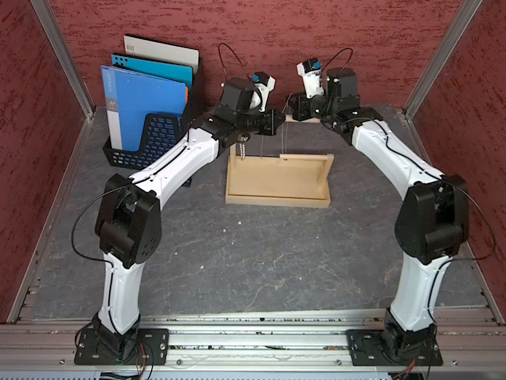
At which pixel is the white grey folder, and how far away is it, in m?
(159, 52), 0.997 m
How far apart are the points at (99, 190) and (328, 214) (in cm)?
68.7
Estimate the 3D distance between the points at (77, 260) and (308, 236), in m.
0.623
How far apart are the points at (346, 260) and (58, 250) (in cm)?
76.9
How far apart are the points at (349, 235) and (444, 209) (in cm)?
39.6
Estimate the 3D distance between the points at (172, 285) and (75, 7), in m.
0.811
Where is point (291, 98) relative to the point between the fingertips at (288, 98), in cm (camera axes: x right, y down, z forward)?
0.4, 0.1, -2.0
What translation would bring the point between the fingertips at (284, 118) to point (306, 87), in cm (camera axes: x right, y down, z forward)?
4.6, -7.3, -4.7
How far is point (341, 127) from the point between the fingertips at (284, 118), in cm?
19.9
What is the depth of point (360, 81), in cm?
119.0
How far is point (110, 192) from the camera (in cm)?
49.8
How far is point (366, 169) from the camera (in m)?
1.086
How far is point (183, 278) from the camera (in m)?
0.855
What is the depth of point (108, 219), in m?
0.533
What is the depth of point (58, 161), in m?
1.067
